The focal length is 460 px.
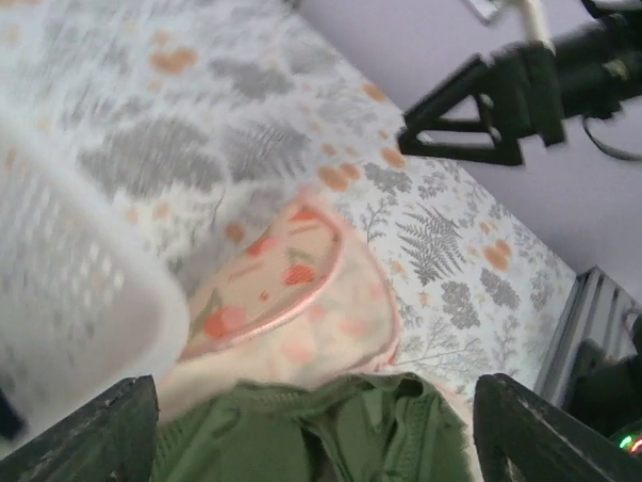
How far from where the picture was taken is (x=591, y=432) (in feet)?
0.218

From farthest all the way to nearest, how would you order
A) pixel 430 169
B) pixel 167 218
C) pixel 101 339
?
pixel 430 169
pixel 167 218
pixel 101 339

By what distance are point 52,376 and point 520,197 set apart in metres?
0.717

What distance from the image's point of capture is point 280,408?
11.05 inches

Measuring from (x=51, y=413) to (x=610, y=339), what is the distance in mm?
664

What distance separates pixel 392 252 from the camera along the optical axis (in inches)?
20.52

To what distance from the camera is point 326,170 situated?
55.9 centimetres

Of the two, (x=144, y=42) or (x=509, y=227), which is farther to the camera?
(x=509, y=227)

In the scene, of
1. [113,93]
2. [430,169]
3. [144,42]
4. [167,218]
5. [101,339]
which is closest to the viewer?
[101,339]

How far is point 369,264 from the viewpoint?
48.7cm

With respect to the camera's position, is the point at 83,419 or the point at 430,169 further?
the point at 430,169

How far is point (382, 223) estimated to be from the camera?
0.546 m

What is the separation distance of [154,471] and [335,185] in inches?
15.18

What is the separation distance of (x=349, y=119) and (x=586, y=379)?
440mm

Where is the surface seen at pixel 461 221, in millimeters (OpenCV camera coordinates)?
(194, -28, 643)

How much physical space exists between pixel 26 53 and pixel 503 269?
23.63 inches

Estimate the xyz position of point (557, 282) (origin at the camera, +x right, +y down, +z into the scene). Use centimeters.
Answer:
(34.0, 5.9, 67.3)

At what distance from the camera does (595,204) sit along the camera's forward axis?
2.355 ft

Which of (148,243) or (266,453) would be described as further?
(148,243)

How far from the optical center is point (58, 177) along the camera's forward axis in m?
0.234

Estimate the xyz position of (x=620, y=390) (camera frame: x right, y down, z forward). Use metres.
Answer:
(0.299, 0.150, 0.470)

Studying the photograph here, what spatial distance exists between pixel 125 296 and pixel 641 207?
736mm

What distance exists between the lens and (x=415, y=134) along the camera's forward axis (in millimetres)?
309
